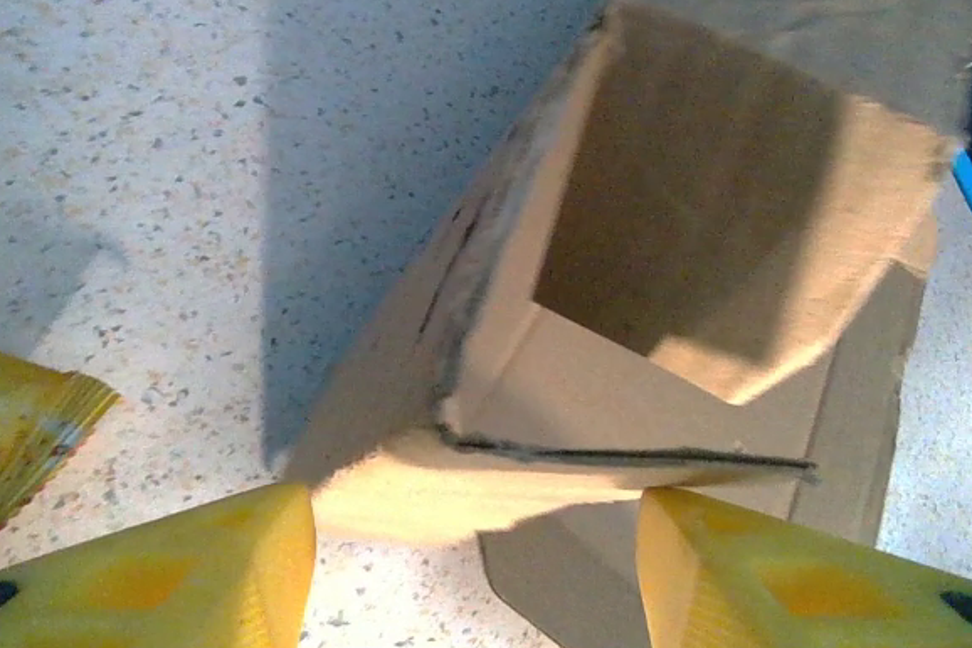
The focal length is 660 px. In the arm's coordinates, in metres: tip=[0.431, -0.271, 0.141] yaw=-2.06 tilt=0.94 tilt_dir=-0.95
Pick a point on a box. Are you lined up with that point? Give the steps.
Box: at (618, 324)
Where the gripper would land if lowered straight down: (259, 515)
Error right in the picture: about 0.024 m
Error up in the picture: about 0.031 m
Picture right, in the arm's axes = (cos(yaw), sin(yaw)) = (cos(-2.06), sin(-2.06)) = (-0.470, -0.883)
Picture up, in the arm's axes = (-sin(yaw), cos(yaw)) = (0.883, -0.470)
Move = error right * picture right + error up * picture up = 0.024 * (-0.470, -0.883) + 0.031 * (0.883, -0.470) = (0.016, -0.036) m
Goal = tip + move = (0.431, -0.271) + (0.016, -0.036) = (0.447, -0.307) m
Length of the move = sqrt(0.016^2 + (-0.036)^2) = 0.039 m
Lined up (within 0.02 m)? 0.039 >= 0.02, so no
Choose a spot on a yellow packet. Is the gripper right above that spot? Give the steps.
Yellow packet: at (7, 418)
Where the gripper would land if lowered straight down: (259, 515)
Error right in the picture: about -0.067 m
Error up in the picture: about 0.022 m
Picture right, in the arm's axes = (cos(yaw), sin(yaw)) = (cos(-2.06), sin(-2.06)) = (-0.470, -0.883)
Picture up, in the arm's axes = (-sin(yaw), cos(yaw)) = (0.883, -0.470)
Move = error right * picture right + error up * picture up = -0.067 * (-0.470, -0.883) + 0.022 * (0.883, -0.470) = (0.051, 0.049) m
Goal = tip + move = (0.431, -0.271) + (0.051, 0.049) = (0.482, -0.222) m
Length of the move = sqrt(0.051^2 + 0.049^2) = 0.071 m
Lined up (within 0.02 m)? 0.071 >= 0.02, so no
